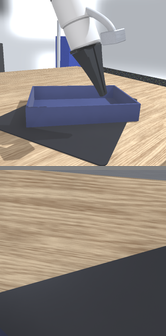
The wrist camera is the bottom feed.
3D dist the spot at pixel (118, 284) to the spot at pixel (140, 198)	81 millimetres
3D dist the spot at pixel (63, 309) to the spot at pixel (122, 324)	51 millimetres
3D dist the spot at pixel (46, 197) to the spot at pixel (131, 266)	103 millimetres
the spot at pixel (110, 332) depth (from camera)	201 millimetres
viewer distance to the spot at pixel (118, 284)	207 millimetres
the spot at pixel (131, 266) z-depth	208 millimetres
